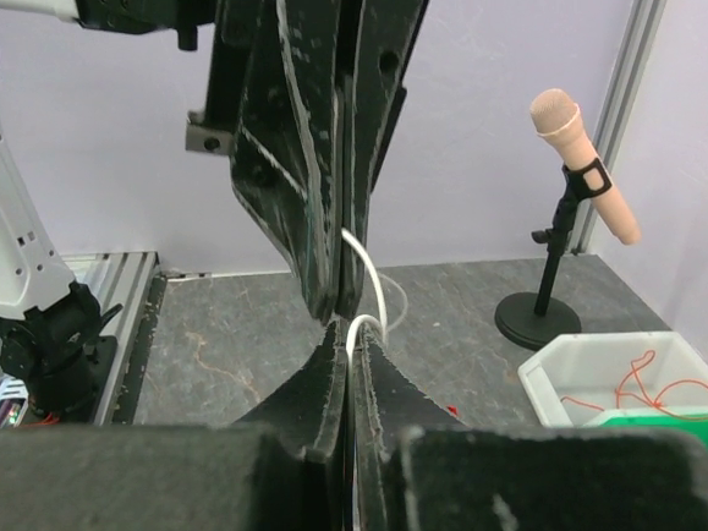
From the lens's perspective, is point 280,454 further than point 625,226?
No

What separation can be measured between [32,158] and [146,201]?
0.526 feet

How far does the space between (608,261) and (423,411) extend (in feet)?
2.95

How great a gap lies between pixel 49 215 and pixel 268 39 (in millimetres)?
756

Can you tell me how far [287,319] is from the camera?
722 millimetres

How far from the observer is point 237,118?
200mm

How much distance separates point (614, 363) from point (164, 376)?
0.53 metres

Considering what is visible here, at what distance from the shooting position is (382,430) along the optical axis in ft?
0.24

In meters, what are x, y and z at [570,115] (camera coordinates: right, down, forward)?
(0.228, -0.158, 0.554)

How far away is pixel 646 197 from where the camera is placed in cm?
78.8

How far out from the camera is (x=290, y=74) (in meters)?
0.16

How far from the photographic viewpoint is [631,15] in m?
0.75

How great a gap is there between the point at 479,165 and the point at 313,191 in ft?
2.42

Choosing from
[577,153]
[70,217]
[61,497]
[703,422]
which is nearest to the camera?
[61,497]

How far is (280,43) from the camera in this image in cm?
17.6

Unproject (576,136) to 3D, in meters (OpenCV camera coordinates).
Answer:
(0.241, -0.140, 0.570)

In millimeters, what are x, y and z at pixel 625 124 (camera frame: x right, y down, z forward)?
(424, -220, 820)

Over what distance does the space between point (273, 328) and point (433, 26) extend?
467mm

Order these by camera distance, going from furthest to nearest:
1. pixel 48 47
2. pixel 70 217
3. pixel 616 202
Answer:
pixel 70 217 > pixel 48 47 > pixel 616 202

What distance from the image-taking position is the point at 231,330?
0.70 metres

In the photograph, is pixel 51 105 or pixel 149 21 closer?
pixel 149 21

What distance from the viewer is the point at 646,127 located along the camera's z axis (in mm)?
776
